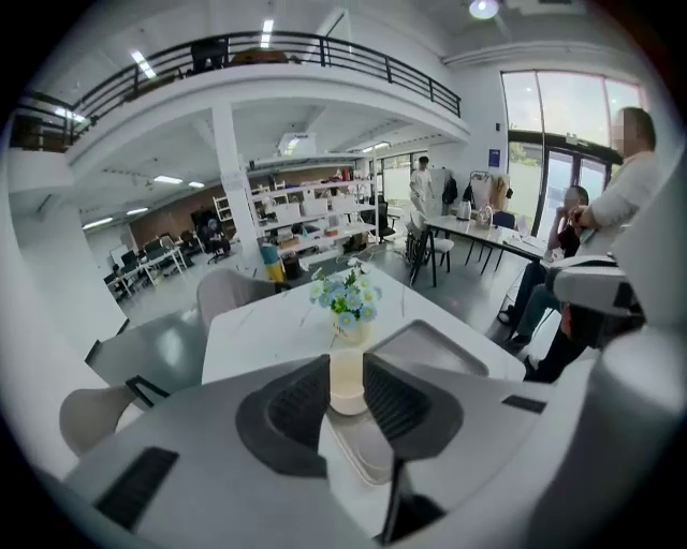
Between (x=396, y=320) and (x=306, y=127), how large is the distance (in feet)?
12.858

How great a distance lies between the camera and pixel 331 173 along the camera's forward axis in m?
5.820

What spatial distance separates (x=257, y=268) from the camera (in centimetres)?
202.9

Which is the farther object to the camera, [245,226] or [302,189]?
[302,189]

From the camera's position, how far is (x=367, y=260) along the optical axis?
102.46 inches

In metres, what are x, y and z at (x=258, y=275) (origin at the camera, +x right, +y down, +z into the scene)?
(-1.178, -0.002, 2.063)

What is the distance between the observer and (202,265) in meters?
3.895

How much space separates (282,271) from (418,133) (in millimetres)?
4920

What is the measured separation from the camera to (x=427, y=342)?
1.175 feet

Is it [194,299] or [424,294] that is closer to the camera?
[424,294]

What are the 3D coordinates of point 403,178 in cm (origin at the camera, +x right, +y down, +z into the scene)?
(211.2, -348.7, 512.6)

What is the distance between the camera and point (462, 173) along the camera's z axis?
10.884ft

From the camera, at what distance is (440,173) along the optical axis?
361.3 cm

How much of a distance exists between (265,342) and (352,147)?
5.594 meters

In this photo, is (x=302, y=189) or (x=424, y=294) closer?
(x=424, y=294)

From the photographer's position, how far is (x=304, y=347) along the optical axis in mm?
398

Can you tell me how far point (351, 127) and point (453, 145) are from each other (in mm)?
2834
